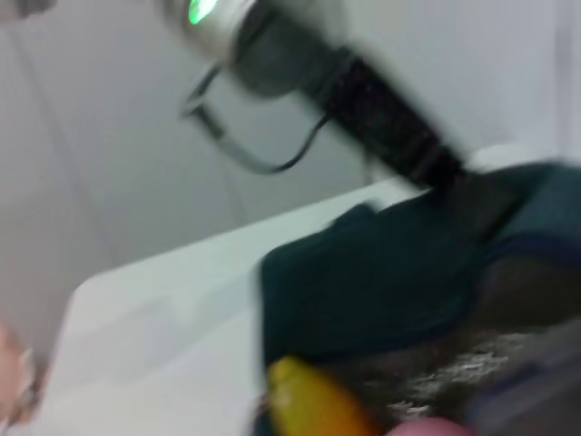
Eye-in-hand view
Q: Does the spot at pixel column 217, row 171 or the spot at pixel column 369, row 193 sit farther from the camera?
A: the spot at pixel column 217, row 171
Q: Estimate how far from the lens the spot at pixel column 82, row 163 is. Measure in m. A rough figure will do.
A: approximately 1.2m
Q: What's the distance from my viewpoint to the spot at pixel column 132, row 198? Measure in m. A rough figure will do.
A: approximately 1.3m
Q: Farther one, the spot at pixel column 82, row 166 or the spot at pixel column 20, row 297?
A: the spot at pixel column 20, row 297
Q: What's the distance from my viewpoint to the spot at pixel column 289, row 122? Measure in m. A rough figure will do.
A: approximately 1.2m
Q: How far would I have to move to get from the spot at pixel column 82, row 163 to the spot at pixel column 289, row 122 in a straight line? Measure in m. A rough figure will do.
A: approximately 0.5m
